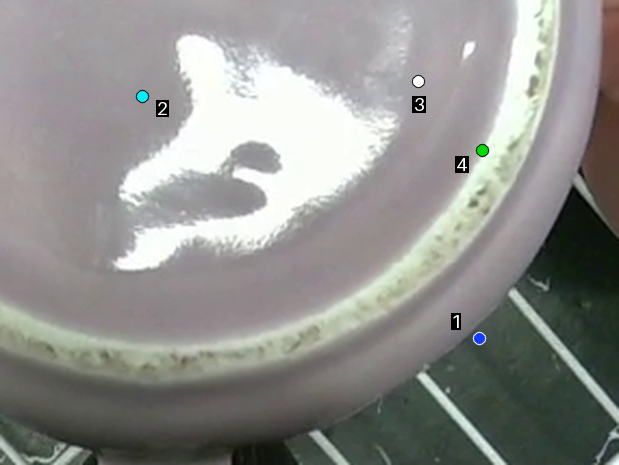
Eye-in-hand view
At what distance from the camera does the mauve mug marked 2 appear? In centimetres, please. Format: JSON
{"value_cm": 8.3}

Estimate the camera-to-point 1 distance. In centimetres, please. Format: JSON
{"value_cm": 23.3}

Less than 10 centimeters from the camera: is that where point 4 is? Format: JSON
{"value": true}

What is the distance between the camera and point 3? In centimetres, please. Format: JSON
{"value_cm": 8.6}

